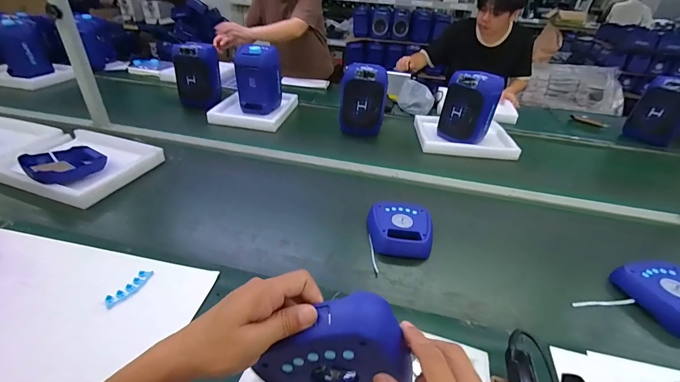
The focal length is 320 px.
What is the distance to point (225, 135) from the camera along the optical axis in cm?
139.1

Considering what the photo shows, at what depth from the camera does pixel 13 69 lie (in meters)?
1.59

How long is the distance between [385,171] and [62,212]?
916mm

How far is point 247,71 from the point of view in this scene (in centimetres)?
126.0

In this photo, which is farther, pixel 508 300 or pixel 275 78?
pixel 275 78

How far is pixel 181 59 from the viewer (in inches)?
52.59

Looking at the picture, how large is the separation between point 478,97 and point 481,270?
65.8 cm

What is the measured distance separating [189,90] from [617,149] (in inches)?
69.63

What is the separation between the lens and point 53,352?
77.9 cm

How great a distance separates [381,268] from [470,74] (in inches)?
31.41

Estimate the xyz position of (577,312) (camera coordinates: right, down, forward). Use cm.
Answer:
(48.4, 24.8, 67.0)

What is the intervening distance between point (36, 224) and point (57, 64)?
157.0 cm

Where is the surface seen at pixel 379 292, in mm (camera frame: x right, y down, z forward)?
(81, 212, 678)

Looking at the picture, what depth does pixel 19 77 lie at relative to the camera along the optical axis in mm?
1614

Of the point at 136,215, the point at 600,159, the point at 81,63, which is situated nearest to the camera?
the point at 136,215

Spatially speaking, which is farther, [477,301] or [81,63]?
[81,63]

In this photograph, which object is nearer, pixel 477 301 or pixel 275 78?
pixel 477 301

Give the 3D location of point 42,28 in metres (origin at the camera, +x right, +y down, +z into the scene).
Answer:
(-1.530, -0.837, 1.637)

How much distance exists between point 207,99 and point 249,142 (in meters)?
0.32

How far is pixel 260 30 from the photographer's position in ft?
4.49

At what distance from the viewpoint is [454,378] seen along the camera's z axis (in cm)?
29.1

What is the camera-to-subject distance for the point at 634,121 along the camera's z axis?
1.37 metres

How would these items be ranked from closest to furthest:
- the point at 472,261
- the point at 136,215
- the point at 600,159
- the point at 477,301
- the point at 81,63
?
the point at 477,301 < the point at 472,261 < the point at 136,215 < the point at 81,63 < the point at 600,159
